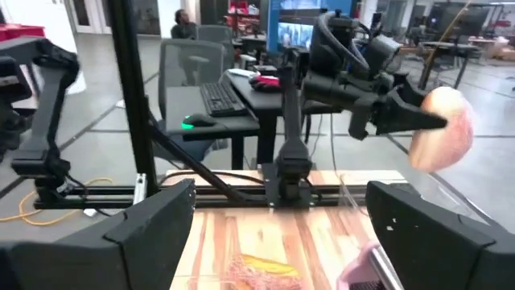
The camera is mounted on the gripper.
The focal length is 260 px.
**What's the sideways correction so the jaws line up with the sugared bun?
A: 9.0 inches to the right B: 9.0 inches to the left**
A

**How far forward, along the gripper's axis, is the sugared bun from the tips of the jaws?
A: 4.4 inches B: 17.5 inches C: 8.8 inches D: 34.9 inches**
C

